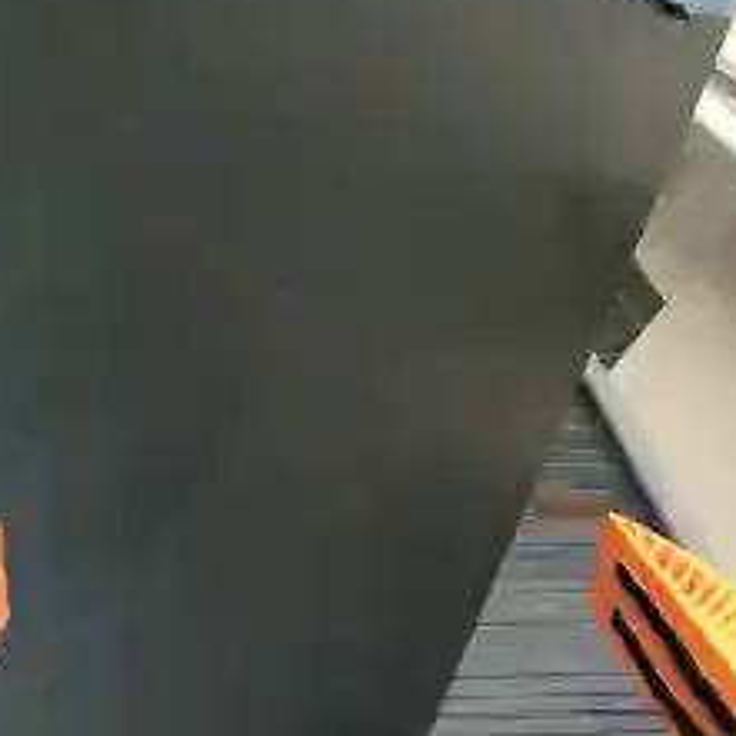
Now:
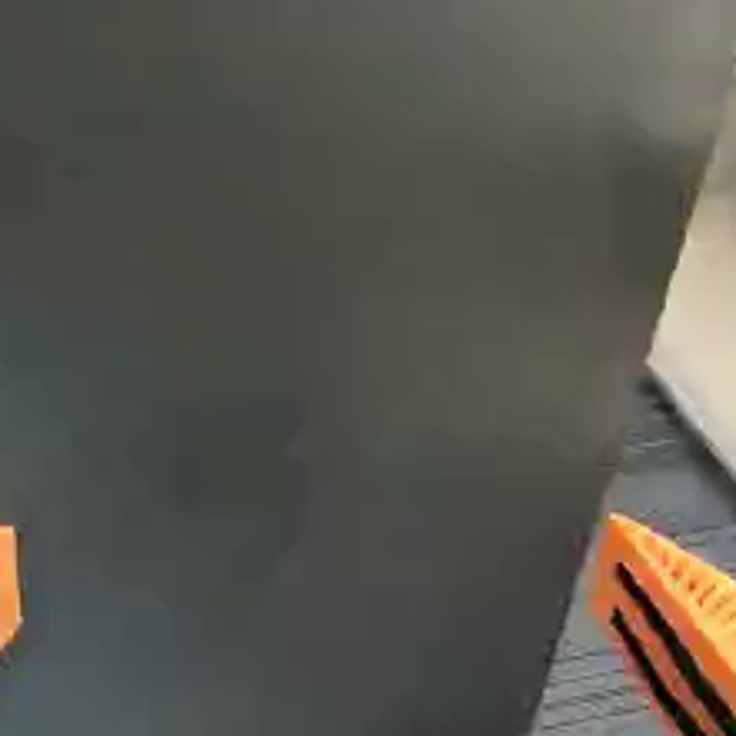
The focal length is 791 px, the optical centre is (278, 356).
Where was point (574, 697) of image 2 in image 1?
[468, 712]
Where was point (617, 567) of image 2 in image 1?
on the gripper
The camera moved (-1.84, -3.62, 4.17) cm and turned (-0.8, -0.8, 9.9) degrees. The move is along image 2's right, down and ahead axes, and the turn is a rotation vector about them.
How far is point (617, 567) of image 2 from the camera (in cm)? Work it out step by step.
In image 1: it moves with the camera, so can't triangulate
Depth ≈ 17.4 cm
